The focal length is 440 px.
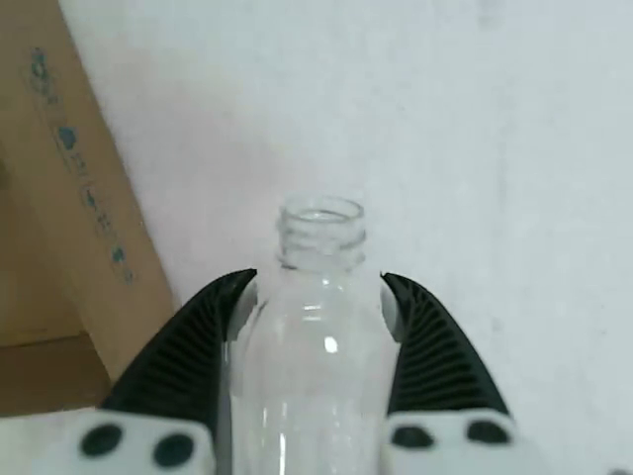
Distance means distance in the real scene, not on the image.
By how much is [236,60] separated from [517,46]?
0.10 meters

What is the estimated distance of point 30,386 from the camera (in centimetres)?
19.8

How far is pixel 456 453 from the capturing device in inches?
2.88

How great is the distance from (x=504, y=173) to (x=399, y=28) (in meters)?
0.07

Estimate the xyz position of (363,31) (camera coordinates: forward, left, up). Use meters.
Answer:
(0.161, -0.014, 0.074)

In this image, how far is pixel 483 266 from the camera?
0.19 metres

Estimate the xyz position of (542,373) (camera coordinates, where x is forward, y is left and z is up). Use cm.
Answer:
(20.3, -9.9, -6.2)

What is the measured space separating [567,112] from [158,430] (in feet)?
0.56

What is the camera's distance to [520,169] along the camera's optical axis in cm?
17.4

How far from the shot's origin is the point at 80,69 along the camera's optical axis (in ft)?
0.55

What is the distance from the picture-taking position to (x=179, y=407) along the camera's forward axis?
8.3 centimetres

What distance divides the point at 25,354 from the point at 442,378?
0.20 meters

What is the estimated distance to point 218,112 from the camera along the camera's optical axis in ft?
0.56

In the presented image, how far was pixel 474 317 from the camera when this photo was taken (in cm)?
19.6
